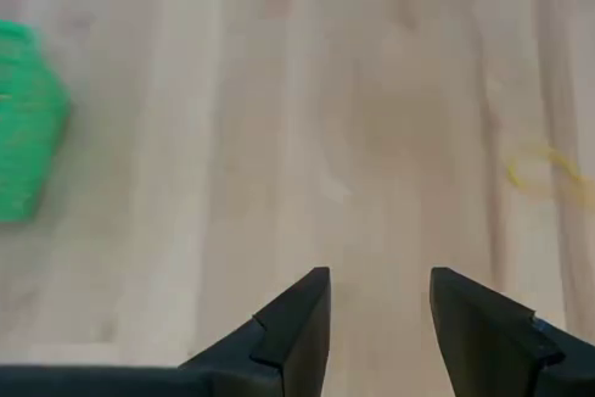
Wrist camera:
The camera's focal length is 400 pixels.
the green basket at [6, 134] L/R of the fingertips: left
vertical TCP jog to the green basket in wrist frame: up: 2.9 cm
